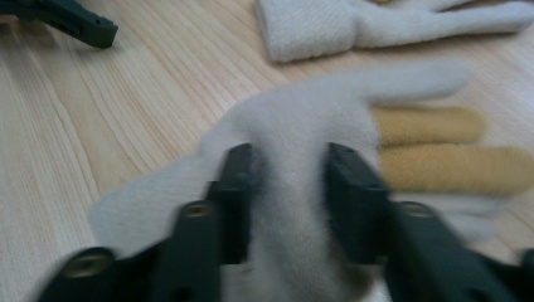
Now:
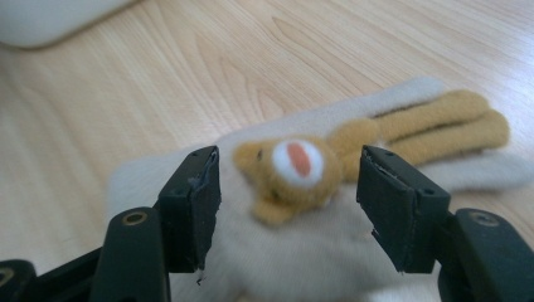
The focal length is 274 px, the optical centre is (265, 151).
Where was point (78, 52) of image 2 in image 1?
out of view
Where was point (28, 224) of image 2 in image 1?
[191, 27]
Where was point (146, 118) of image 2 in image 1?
out of view
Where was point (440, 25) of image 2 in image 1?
out of view
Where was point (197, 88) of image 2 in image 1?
out of view
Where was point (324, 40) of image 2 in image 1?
out of view
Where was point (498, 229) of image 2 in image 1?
on the gripper
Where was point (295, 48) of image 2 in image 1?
out of view
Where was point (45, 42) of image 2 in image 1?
out of view
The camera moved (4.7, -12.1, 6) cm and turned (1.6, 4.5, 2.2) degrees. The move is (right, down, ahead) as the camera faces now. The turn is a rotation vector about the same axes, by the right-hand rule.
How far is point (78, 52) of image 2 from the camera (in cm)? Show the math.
Same point in image 1: out of view, so can't triangulate
Depth: about 19.6 cm
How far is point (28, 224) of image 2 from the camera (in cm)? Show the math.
Same point in image 1: (191, 27)
Lens distortion: small
With the camera's turn undone = (191, 27) rotated by (-1.6, -4.5, -2.2) degrees = (164, 36)
Shift in y = 36 - 224 = -188 px
Pixels from centre = 36 - 151 = -115 px
Depth = (focal length * move down - pixels from centre * move ahead) / shift = (274 * (-12.1) - (-115) * 6) / (-188) = (-3315.4 - (-690)) / (-188) = -2625.4 / (-188) = 14.0 cm
